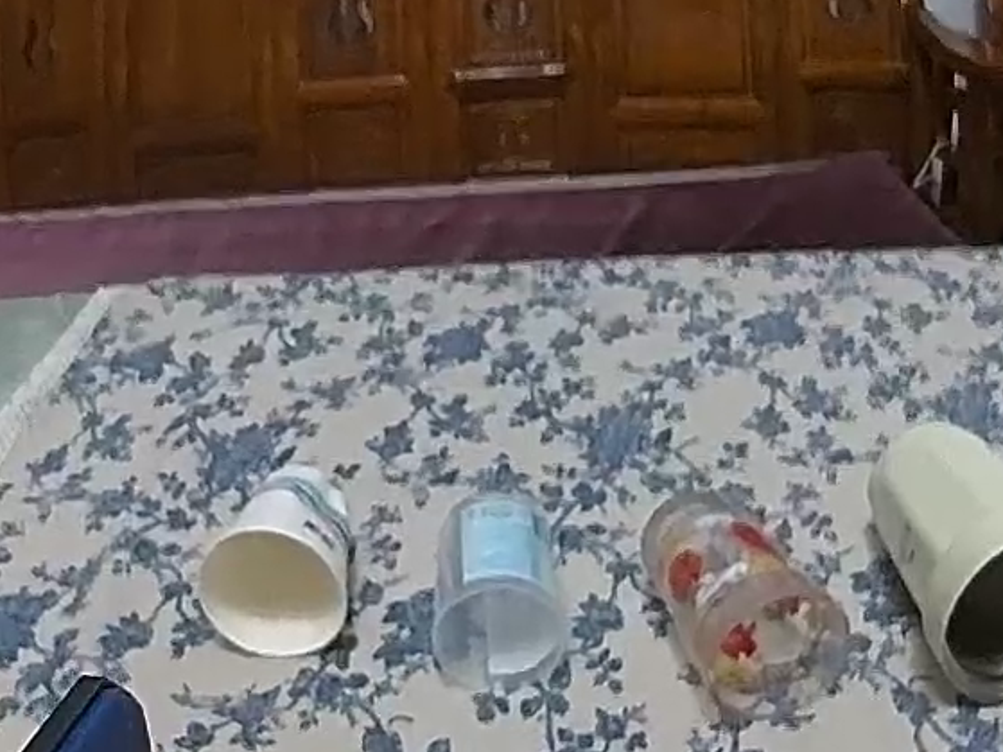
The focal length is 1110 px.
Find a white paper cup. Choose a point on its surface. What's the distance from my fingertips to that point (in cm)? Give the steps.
Where the fingertips would meet: pixel (593, 657), depth ≈ 13.1 cm
White paper cup: pixel (271, 578), depth ≈ 48.6 cm
Ahead = object depth - fingertip depth = 48.6 - 13.1 = 35.5 cm
Right of the fingertips ≈ -14.8 cm
Down from the fingertips ≈ 6.1 cm
Total distance = √(ahead² + right² + down²) = √(35.5² + (-14.8)² + 6.1²) = 38.9 cm
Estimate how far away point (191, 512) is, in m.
0.604
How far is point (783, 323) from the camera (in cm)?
81.7
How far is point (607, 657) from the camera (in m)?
0.499
